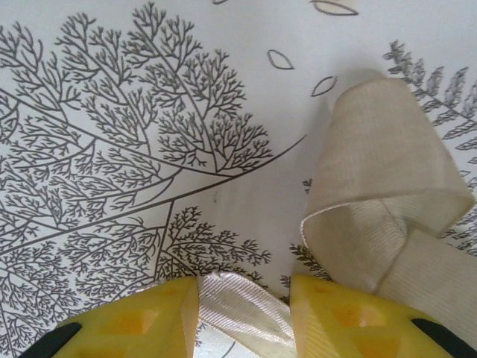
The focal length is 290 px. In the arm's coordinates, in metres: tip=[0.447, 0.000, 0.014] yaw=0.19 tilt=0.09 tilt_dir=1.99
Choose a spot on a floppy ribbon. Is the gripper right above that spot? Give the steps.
Floppy ribbon: pixel (388, 149)
Spot straight below the gripper: (244, 289)
Error right in the image ~ 0.032 m
Error up in the image ~ 0.050 m
Image right, in the arm's axes = (cos(yaw), sin(yaw)) = (cos(0.19), sin(0.19)) = (0.982, 0.189)
Image up, in the arm's axes = (-sin(yaw), cos(yaw)) = (-0.189, 0.982)
Move = error right * image right + error up * image up = 0.032 * (0.982, 0.189) + 0.050 * (-0.189, 0.982) = (0.022, 0.055) m
Goal = tip + move = (0.447, 0.000) + (0.022, 0.055) = (0.469, 0.055) m
Distance to move = sqrt(0.022**2 + 0.055**2) = 0.059 m
Lined up (within 0.02 m)? 0.059 >= 0.02, so no
